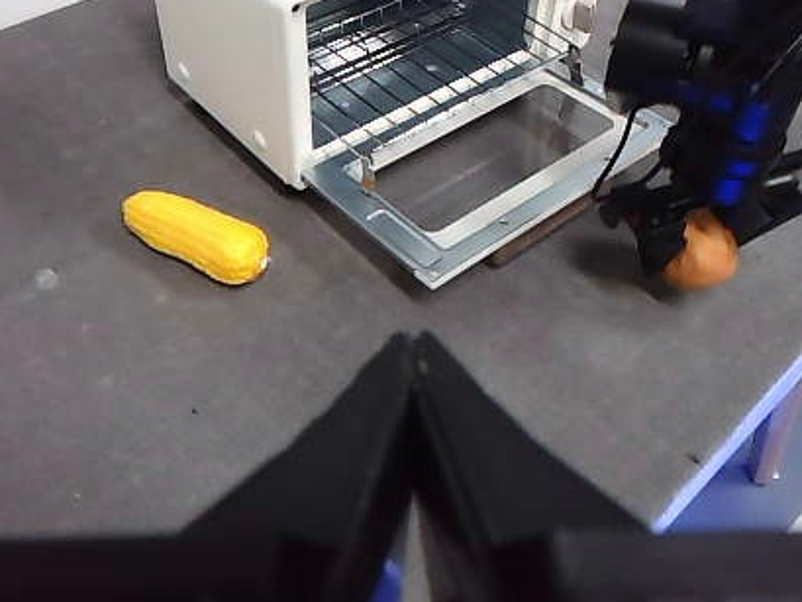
> I'm about to grab the potato. How wide is it?
(a) 4.1 cm
(b) 39.0 cm
(c) 18.4 cm
(d) 8.7 cm
(a) 4.1 cm
> Give me the range from the camera to the potato.
(a) 62.1 cm
(b) 44.3 cm
(c) 22.5 cm
(d) 31.6 cm
(a) 62.1 cm
